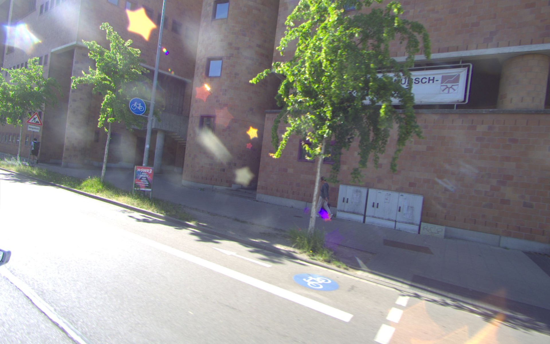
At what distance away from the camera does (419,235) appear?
10.2 metres

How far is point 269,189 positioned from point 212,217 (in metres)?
5.12

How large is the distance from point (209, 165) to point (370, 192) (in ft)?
30.6

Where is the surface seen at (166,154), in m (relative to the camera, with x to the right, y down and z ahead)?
(-10.90, -2.41, 28.03)

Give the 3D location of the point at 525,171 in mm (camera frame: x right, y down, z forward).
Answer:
(8212, -257, 9315)

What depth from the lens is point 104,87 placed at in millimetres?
11814

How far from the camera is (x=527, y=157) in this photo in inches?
366

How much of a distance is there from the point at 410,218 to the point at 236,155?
32.1 feet

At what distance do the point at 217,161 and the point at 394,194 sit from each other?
9.80 metres

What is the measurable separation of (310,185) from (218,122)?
6.86 meters

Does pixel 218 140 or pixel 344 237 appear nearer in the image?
pixel 344 237

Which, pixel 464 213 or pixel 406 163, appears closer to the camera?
pixel 464 213

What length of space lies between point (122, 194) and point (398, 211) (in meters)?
11.0

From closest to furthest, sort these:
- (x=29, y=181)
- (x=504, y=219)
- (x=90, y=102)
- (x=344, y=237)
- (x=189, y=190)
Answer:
(x=344, y=237) → (x=504, y=219) → (x=29, y=181) → (x=189, y=190) → (x=90, y=102)

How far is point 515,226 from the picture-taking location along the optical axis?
9.39 metres

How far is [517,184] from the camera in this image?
9414 millimetres

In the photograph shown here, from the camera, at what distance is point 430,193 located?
34.9 ft

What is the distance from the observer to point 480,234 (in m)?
9.86

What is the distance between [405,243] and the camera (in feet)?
28.0

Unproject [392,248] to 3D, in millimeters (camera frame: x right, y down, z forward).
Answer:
(3128, 1795, 7627)

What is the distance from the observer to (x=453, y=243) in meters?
9.23

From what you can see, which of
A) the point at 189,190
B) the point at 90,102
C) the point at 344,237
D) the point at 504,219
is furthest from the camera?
the point at 90,102

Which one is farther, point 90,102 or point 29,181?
point 90,102
